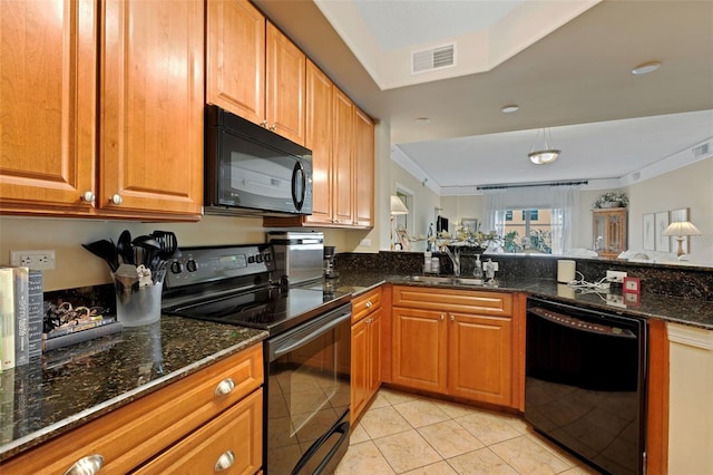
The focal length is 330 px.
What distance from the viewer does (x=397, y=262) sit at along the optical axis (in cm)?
308

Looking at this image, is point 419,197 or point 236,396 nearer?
point 236,396

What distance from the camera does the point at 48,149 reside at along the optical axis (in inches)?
33.3

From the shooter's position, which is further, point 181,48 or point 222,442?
point 181,48

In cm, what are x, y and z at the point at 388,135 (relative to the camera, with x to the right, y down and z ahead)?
(31, -101, 327)

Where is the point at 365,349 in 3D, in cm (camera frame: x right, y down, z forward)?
(6, 76, 223)

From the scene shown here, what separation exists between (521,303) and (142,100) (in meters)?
2.30

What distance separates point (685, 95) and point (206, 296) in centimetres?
346

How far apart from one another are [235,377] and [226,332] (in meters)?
0.17

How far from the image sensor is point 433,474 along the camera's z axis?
1.75m

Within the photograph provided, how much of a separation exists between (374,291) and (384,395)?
0.87 meters

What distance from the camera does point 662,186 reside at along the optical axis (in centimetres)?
611

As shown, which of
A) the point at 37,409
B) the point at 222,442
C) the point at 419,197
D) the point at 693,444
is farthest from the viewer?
the point at 419,197

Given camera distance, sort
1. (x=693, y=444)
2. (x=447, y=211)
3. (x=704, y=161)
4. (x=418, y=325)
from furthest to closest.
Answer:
1. (x=447, y=211)
2. (x=704, y=161)
3. (x=418, y=325)
4. (x=693, y=444)

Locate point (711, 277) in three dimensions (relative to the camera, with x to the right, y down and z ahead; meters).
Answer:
(2.02, 0.23, 1.88)

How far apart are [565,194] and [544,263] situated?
23.1 ft

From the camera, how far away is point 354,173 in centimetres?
272

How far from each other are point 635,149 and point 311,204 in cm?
622

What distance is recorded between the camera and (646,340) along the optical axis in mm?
1581

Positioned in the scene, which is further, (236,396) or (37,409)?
(236,396)

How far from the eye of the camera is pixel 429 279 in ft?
8.89

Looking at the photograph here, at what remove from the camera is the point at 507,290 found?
2.22 metres

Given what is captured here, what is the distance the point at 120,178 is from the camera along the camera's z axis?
100cm
